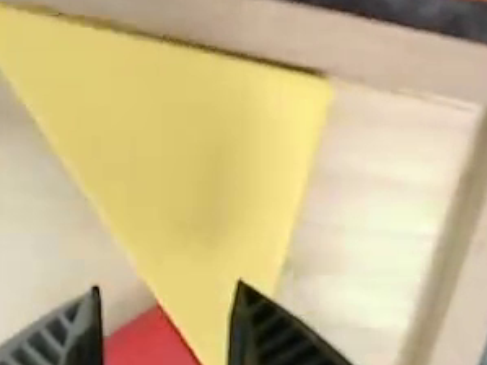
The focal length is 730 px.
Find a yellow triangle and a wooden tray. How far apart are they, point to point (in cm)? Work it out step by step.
Yellow triangle: at (186, 140), depth ≈ 13.2 cm
Wooden tray: at (443, 127), depth ≈ 13.9 cm
Difference across the image ≈ 4.9 cm
Depth difference = 13.9 - 13.2 = 0.7 cm
Straight-line distance = sqrt(difference across the image^2 + depth difference^2) = sqrt(4.9^2 + 0.7^2) = 4.9 cm
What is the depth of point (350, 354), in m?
0.156
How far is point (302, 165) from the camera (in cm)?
13.4
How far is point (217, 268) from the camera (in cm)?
14.0
